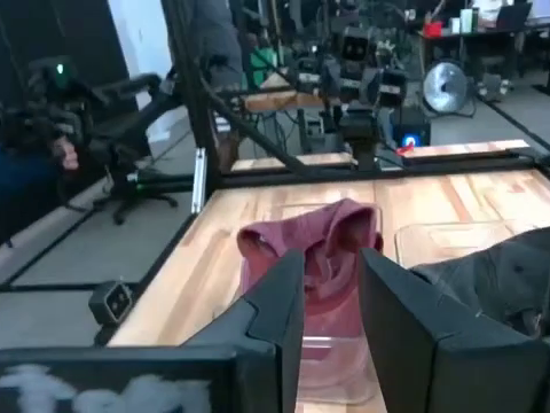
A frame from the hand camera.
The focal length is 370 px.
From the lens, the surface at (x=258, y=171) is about 93 centimetres away.
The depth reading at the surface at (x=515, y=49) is 399 centimetres.
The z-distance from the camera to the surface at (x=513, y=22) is 370 centimetres.
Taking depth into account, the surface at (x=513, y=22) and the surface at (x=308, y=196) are 424 centimetres apart.
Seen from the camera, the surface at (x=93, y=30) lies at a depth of 326 centimetres.
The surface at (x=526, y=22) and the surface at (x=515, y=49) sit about 32 centimetres from each other.
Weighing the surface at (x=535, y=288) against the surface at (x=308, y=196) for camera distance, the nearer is the surface at (x=535, y=288).
